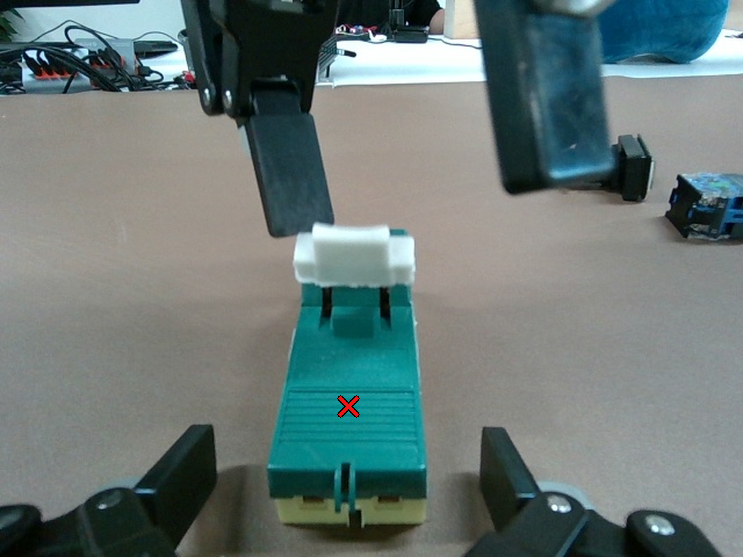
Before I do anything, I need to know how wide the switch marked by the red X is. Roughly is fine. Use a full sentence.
The physical width of the switch marked by the red X comes out to 4 cm.
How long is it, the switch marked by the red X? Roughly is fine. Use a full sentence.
At full length, the switch marked by the red X measures close to 9 cm.
